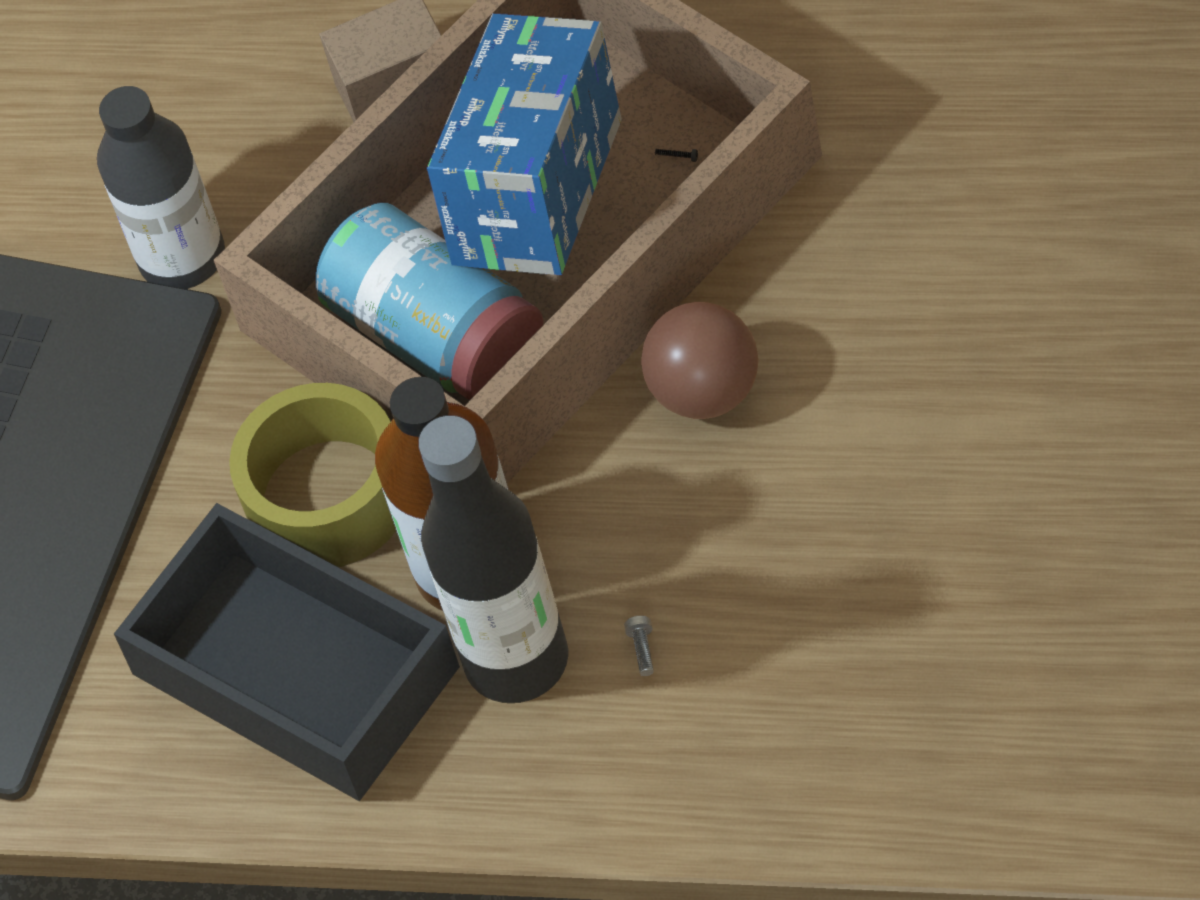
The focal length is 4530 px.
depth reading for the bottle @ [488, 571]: 2.40 meters
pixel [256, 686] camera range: 2.55 meters
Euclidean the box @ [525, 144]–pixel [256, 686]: 0.34 meters
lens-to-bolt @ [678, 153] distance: 2.70 meters
